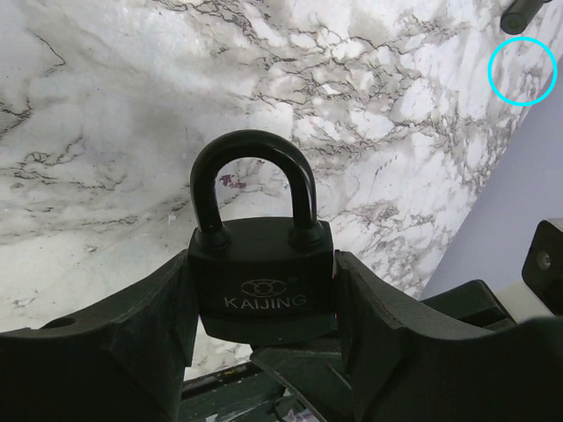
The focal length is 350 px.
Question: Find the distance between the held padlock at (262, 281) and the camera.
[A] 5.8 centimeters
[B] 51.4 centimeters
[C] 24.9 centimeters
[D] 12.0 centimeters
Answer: [D]

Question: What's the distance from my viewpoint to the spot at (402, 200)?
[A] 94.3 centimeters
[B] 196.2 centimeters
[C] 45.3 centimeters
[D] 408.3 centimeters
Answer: [C]

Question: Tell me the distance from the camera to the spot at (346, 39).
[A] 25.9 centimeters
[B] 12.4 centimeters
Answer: [A]

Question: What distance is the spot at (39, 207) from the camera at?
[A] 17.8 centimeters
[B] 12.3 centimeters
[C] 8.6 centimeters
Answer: [A]

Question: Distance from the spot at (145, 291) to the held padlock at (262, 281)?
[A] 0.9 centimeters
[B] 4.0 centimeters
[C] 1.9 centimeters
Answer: [B]

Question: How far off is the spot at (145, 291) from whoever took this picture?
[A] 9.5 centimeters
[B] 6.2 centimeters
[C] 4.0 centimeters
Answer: [A]

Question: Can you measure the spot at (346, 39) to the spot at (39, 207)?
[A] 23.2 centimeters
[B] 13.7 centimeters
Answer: [A]

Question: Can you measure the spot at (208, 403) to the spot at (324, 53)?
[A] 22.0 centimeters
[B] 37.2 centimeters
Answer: [B]

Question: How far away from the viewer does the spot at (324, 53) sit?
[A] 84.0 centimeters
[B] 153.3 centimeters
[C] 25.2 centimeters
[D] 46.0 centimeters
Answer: [C]

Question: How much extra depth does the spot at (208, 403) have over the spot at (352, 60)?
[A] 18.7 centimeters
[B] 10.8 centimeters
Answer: [B]

